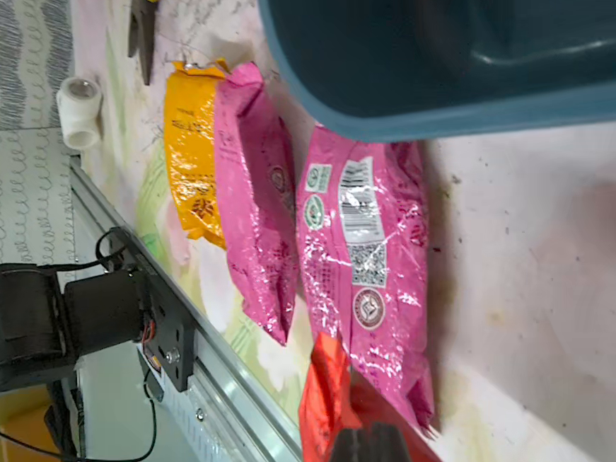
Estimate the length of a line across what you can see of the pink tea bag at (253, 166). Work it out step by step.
Real span: about 12.7 cm
Edge pixels: (250, 63), (260, 326)
Span in pixels = sqrt((260 - 250)^2 + (326 - 63)^2) = 263 px
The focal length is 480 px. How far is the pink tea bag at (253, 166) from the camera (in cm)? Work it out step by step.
Depth = focal length * real span / span in pixels = 480 * 12.7 / 263 = 23.2 cm
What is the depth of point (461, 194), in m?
0.180
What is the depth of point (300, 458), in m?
0.291
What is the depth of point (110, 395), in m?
0.622
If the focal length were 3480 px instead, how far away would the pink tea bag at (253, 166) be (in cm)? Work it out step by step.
Depth = focal length * real span / span in pixels = 3480 * 12.7 / 263 = 168.0 cm
